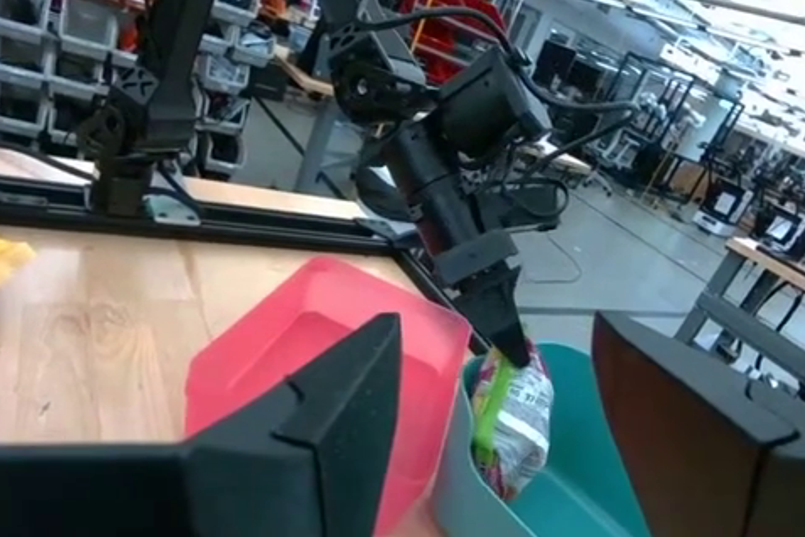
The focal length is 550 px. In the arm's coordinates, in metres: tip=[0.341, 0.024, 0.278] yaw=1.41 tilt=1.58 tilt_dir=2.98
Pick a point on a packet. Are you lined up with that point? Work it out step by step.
Packet: pixel (512, 414)
Going straight down, the gripper lands: below the image
Gap right in the image ≈ 0.101 m
Gap up in the image ≈ 0.228 m
Image right, in the arm's axes = (cos(yaw), sin(yaw)) = (cos(1.41), sin(1.41)) = (0.160, 0.987)
Image up, in the arm's axes = (-sin(yaw), cos(yaw)) = (-0.987, 0.160)
Move = gap right · image right + gap up · image up = 0.101 · (0.160, 0.987) + 0.228 · (-0.987, 0.160) = (-0.209, 0.136) m
New position = tip + move = (0.341, 0.024) + (-0.209, 0.136) = (0.132, 0.160) m
Distance to move = √((-0.209)² + 0.136²) = 0.249 m
Lined up (within 0.02 m)? 0.249 ≥ 0.02, so no
